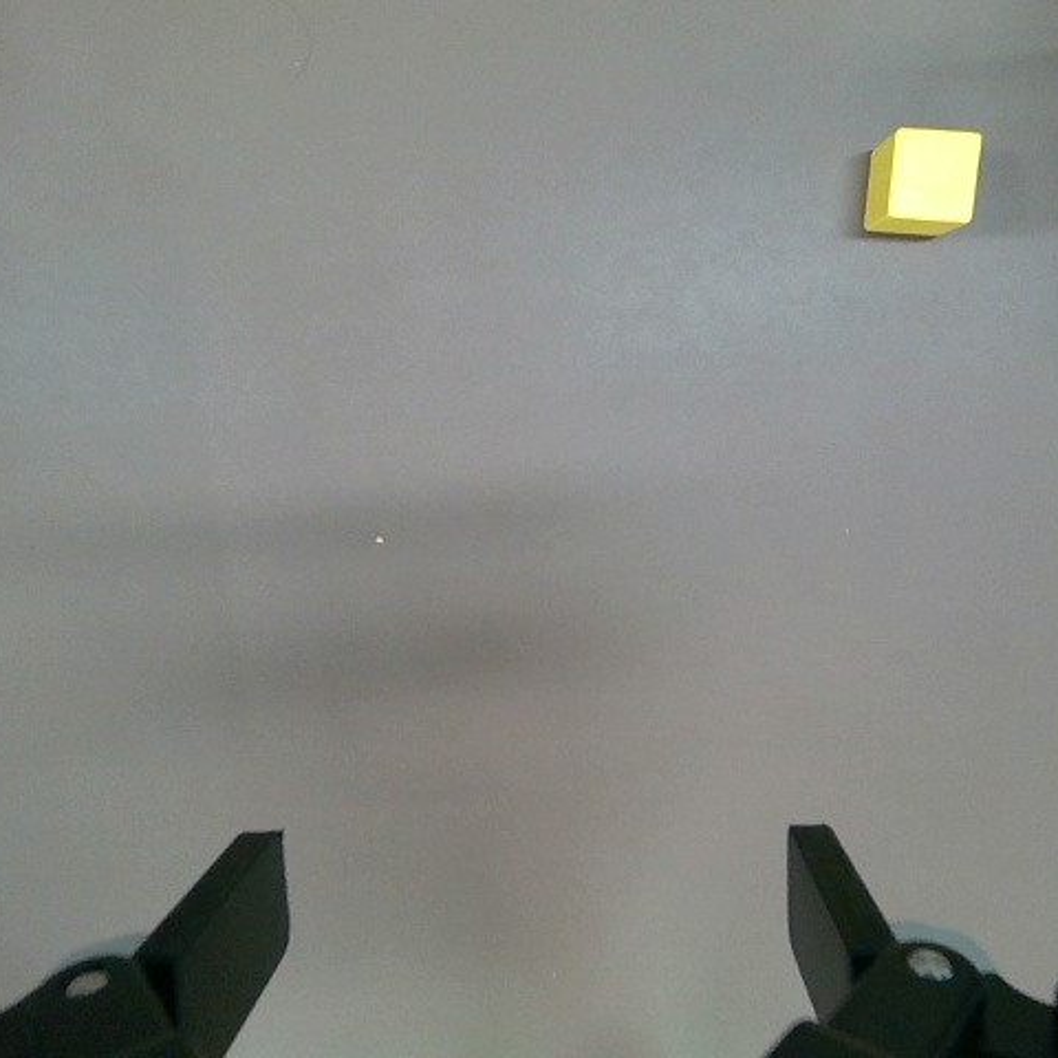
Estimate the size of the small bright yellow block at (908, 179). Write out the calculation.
True span ≈ 6.1 cm
Endpoints: (869, 175), (974, 187)
Span in the image = √((974 - 869)² + (187 - 175)²) = 106 px
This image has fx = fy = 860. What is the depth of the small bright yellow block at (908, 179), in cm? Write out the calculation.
Depth = focal length · true span / span in the image = 860 · 6.1 / 106 = 49.5 cm
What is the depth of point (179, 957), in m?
0.113
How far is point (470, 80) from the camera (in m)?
0.520
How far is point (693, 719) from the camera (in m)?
0.587
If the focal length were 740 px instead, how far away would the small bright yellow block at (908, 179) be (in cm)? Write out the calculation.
Depth = focal length · true span / span in the image = 740 · 6.1 / 106 = 42.6 cm
